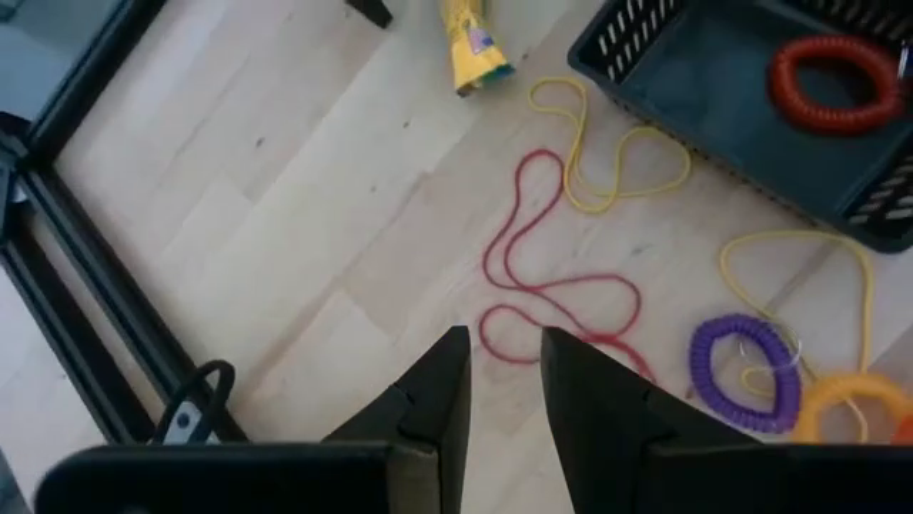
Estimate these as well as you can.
Gripper yanks the orange coil @ (845, 122) sideways, camera view: which way does it go, right or left?
A: left B: right
Answer: A
Swiping the orange coil @ (845, 122) toward the gripper: right or left, from the camera's view?
A: right B: left
Answer: B
